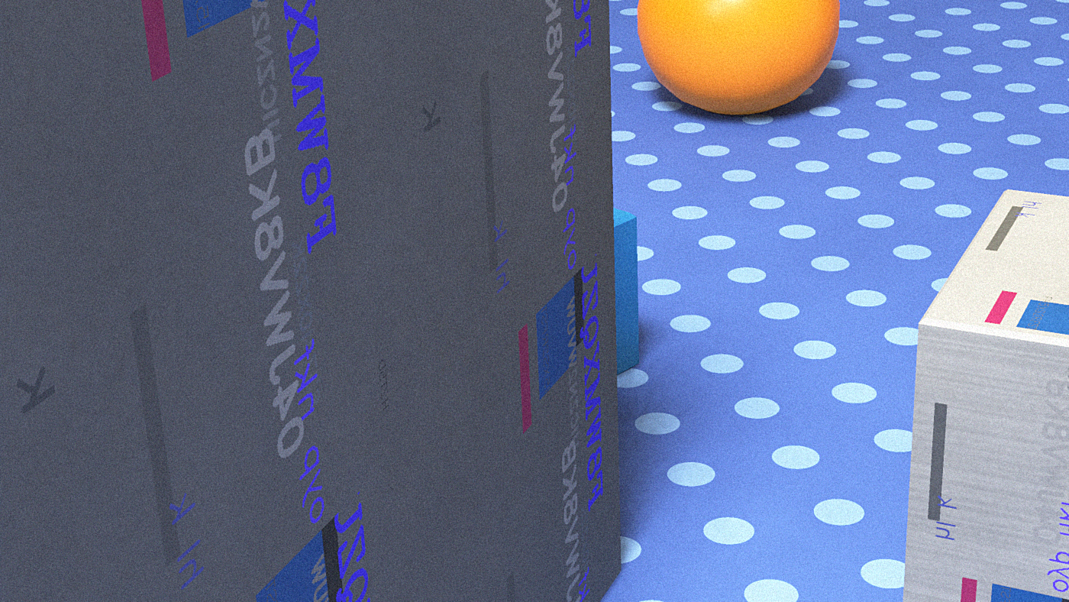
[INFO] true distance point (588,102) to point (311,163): 9 cm
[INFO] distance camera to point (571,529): 32 cm
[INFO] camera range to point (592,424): 33 cm
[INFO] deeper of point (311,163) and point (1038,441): Point (1038,441)
